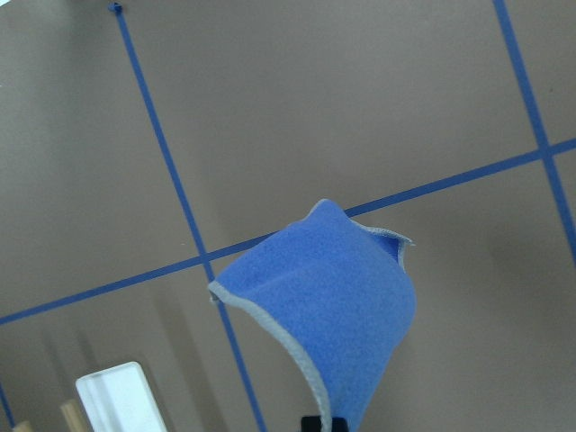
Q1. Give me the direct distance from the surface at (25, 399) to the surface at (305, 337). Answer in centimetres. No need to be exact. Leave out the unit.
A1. 63

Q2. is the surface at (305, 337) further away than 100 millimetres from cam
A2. yes

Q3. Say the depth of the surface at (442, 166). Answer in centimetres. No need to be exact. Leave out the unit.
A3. 44

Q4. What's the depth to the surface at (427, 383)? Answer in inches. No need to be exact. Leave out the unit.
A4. 18

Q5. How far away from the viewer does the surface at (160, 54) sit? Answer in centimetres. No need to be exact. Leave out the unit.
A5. 50

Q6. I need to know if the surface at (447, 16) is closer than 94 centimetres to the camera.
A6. yes

